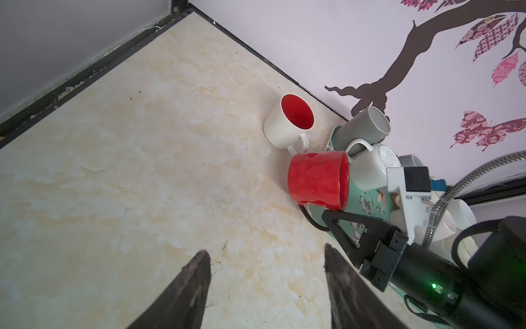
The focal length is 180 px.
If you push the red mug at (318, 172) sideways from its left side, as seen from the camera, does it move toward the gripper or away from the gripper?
away from the gripper
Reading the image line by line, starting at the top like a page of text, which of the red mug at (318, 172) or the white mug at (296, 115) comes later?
the red mug
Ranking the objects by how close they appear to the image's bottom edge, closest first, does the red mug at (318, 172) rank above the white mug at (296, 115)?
yes
